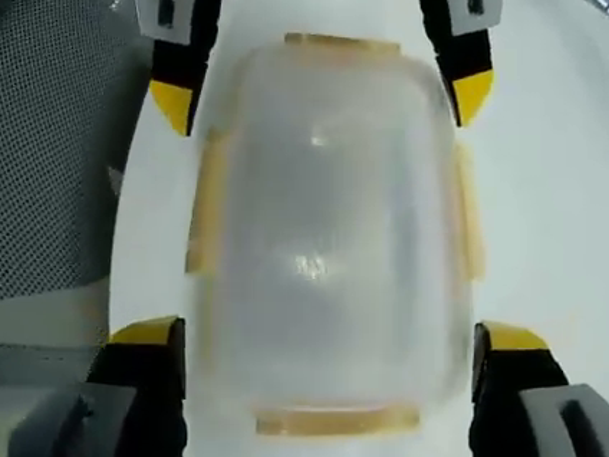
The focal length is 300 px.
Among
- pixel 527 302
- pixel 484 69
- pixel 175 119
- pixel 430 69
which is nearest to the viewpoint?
pixel 484 69

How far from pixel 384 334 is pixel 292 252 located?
75mm

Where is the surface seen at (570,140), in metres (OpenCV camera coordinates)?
(0.269, -0.080, 0.211)

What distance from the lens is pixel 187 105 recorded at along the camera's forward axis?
12.2cm

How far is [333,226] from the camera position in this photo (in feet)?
0.62

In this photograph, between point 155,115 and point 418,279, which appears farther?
point 155,115

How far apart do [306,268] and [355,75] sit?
15.1cm

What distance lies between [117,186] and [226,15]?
0.612 feet

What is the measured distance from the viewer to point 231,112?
8.06 inches

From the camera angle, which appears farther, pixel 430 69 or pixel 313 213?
pixel 430 69

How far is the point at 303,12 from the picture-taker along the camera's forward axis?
0.23m

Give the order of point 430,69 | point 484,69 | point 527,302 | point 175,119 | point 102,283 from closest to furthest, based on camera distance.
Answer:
point 484,69 → point 175,119 → point 527,302 → point 102,283 → point 430,69

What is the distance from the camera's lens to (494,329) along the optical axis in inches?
3.48

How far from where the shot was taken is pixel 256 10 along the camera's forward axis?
0.23 meters

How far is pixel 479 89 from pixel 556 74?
0.28 metres

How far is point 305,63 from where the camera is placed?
216 millimetres

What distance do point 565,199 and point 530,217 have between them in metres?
0.06

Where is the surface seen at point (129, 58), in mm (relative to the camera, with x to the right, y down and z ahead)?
(-169, -153, 219)

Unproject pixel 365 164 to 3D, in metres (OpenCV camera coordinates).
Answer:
(0.041, -0.042, 0.197)

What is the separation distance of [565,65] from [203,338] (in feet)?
1.58

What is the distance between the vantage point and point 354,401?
164 millimetres

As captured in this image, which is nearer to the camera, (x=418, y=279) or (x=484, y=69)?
(x=484, y=69)

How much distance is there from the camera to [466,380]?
165 mm
